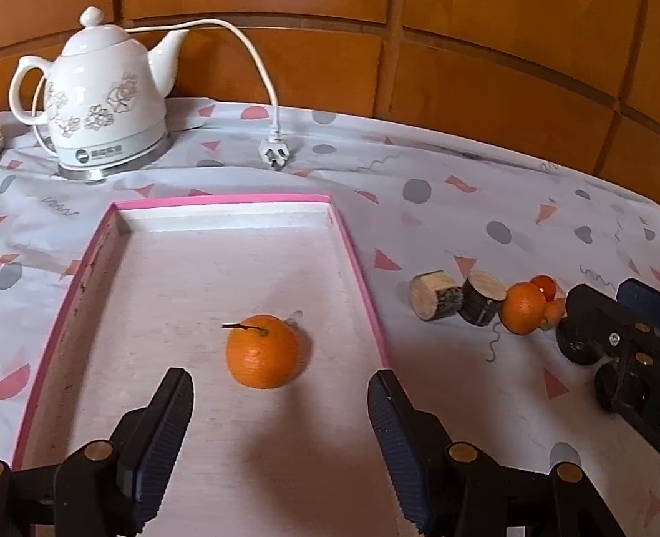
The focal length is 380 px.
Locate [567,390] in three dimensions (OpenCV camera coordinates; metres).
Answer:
(0.179, 0.087, 0.233)

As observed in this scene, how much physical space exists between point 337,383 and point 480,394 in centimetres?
9.5

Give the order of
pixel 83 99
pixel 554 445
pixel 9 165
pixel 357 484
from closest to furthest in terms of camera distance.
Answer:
1. pixel 357 484
2. pixel 554 445
3. pixel 83 99
4. pixel 9 165

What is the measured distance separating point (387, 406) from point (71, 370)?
19.1 centimetres

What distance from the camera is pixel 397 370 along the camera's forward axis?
0.23m

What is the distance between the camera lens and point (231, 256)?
0.923ft

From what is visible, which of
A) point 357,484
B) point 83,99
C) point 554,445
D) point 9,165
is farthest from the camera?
point 9,165

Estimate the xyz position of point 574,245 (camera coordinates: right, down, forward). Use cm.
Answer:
(28.9, -2.7, 38.3)

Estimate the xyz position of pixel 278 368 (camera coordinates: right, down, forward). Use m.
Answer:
(-0.026, 0.052, 0.194)

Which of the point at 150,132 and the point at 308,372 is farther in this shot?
the point at 150,132

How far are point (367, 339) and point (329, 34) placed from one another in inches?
15.63

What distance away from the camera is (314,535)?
0.479ft

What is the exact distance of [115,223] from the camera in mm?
278

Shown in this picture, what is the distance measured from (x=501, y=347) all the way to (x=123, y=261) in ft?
0.95

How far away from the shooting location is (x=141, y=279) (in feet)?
0.83

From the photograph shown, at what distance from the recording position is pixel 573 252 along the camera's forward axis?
37.6cm

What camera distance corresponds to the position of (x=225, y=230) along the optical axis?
0.30 m

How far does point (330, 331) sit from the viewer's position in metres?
0.24

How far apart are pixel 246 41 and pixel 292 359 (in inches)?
13.38

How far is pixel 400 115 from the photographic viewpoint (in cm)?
49.6

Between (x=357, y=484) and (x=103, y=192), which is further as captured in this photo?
(x=103, y=192)

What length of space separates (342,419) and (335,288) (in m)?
0.10

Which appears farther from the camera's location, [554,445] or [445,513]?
[554,445]
